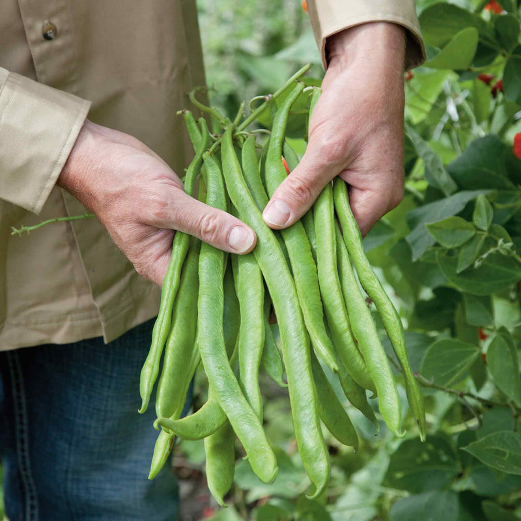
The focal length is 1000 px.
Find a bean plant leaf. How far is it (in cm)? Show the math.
Pixel: (434, 217)
Edge pixels: (408, 242), (487, 190)
Size in the image = √((487 - 408)² + (242 - 190)²) = 95 px
True size ≈ 8.4 cm
Depth = focal length · true size / size in the image = 1000 · 8.4 / 95 = 88.4 cm
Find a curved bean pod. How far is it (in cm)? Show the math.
Pixel: (287, 323)
Edge pixels: (230, 128), (321, 493)
Size in the image = √((321 - 230)² + (493 - 128)²) = 376 px
True size ≈ 25.6 cm
Depth = focal length · true size / size in the image = 1000 · 25.6 / 376 = 68.1 cm
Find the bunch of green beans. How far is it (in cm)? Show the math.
Pixel: (247, 303)
Edge pixels: (266, 98), (309, 495)
Size in the image = √((309 - 266)² + (495 - 98)²) = 399 px
True size ≈ 27.8 cm
Depth = focal length · true size / size in the image = 1000 · 27.8 / 399 = 69.7 cm
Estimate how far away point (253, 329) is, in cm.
68.4
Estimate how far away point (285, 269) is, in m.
0.697
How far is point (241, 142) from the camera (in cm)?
77.6
